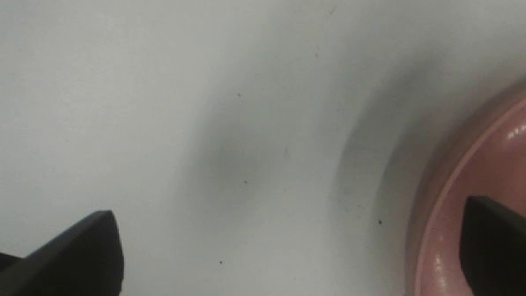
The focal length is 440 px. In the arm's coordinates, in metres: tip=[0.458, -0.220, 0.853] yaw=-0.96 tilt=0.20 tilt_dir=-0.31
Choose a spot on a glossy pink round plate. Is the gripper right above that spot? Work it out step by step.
Glossy pink round plate: pixel (506, 156)
Where the gripper would land: (246, 138)
Error right in the picture: about 0.133 m
Error up in the picture: about -0.012 m
Picture right, in the arm's axes = (cos(yaw), sin(yaw)) = (cos(-0.96), sin(-0.96)) = (0.574, -0.819)
Picture up, in the arm's axes = (-sin(yaw), cos(yaw)) = (0.819, 0.574)
Move = error right * picture right + error up * picture up = 0.133 * (0.574, -0.819) + (-0.012) * (0.819, 0.574) = (0.067, -0.116) m
Target = tip + move = (0.458, -0.220) + (0.067, -0.116) = (0.525, -0.336) m
Length of the move = sqrt(0.067^2 + (-0.116)^2) = 0.134 m
Lined up (within 0.02 m)? 0.134 >= 0.02, so no
